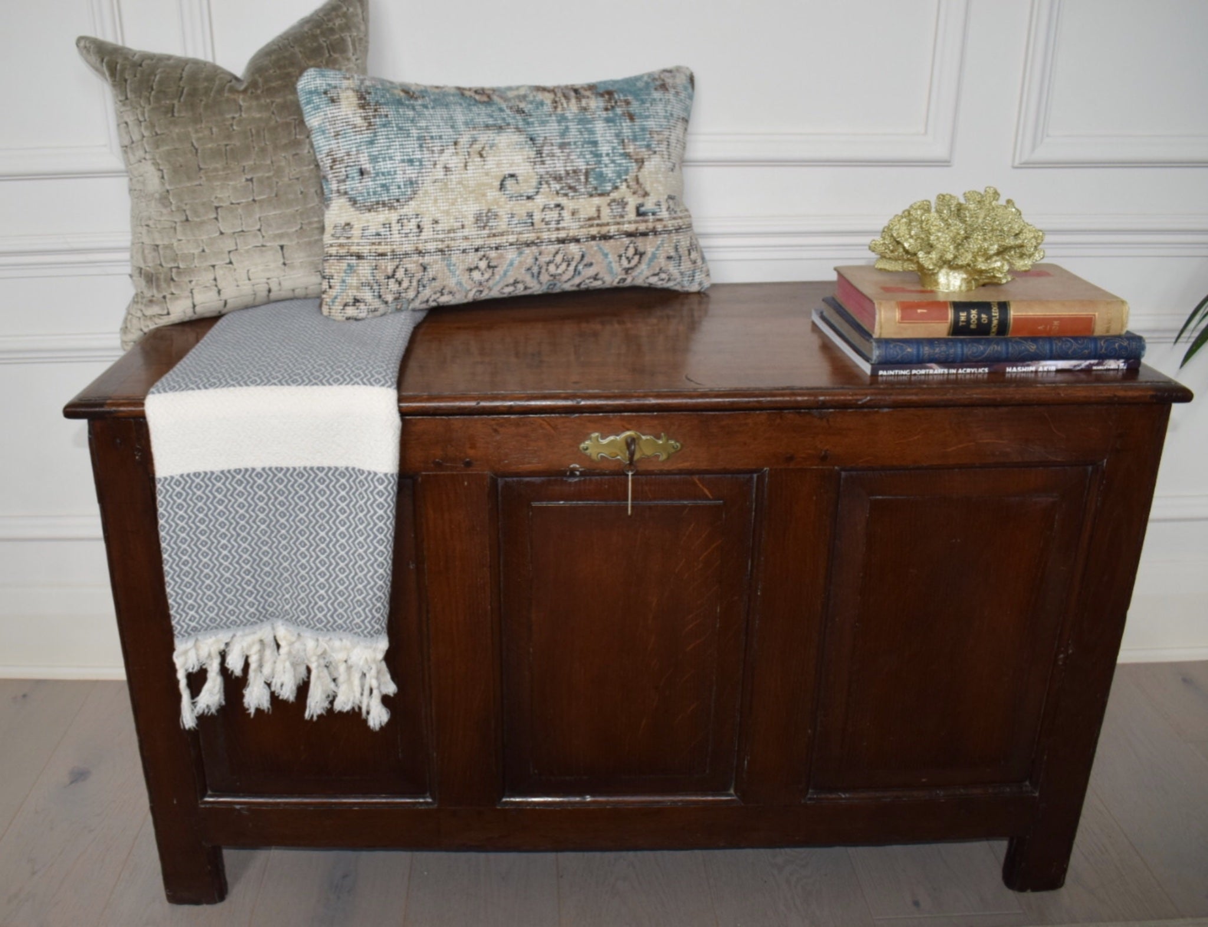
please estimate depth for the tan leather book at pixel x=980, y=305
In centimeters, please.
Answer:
About 181.5 cm.
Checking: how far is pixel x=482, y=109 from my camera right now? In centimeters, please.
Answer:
About 192.1 cm.
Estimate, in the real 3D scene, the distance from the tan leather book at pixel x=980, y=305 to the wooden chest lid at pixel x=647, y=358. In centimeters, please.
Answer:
About 36.2 cm.
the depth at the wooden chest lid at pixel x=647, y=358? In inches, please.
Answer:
About 73.0 in.
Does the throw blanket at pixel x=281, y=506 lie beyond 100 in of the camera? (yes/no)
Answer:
No.
